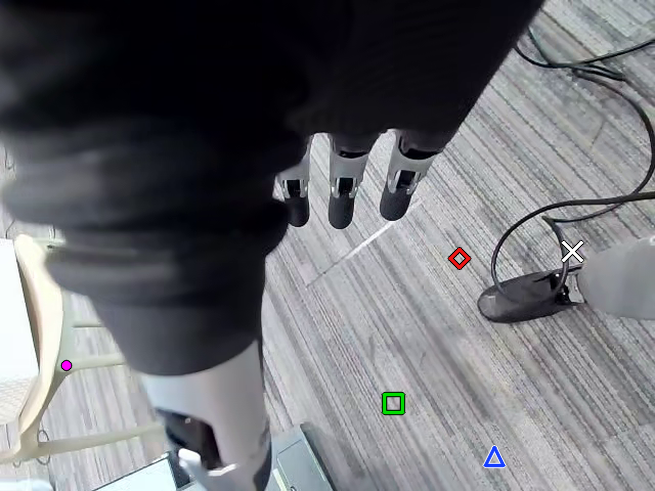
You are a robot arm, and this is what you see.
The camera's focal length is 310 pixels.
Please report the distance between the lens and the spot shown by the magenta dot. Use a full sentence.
The image puts the spot shown by the magenta dot at a depth of 538 mm.
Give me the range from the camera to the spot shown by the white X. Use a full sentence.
The spot shown by the white X lies at roughly 462 mm from the camera.
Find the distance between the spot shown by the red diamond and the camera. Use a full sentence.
The camera is separated from the spot shown by the red diamond by 551 mm.
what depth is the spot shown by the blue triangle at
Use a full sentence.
From where the picture was taken, the spot shown by the blue triangle is about 498 mm away.
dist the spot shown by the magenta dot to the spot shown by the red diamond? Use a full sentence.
Going straight from the spot shown by the magenta dot to the spot shown by the red diamond covers 717 mm.
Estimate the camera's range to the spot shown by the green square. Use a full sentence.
The camera is separated from the spot shown by the green square by 591 mm.
